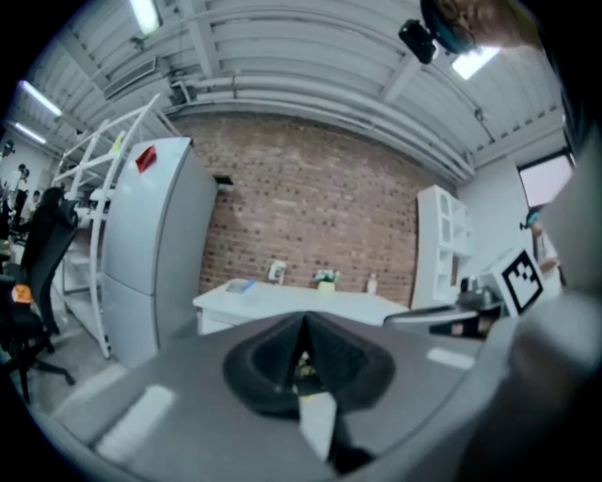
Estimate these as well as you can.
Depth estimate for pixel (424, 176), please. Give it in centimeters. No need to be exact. 151 cm.
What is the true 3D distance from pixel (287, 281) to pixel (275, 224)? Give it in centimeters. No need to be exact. 48 cm.
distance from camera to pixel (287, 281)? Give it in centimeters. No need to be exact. 114 cm.
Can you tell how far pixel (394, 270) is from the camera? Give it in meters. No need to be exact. 1.30 m.
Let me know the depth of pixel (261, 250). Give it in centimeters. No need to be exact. 113 cm.
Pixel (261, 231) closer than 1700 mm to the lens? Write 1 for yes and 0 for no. 1
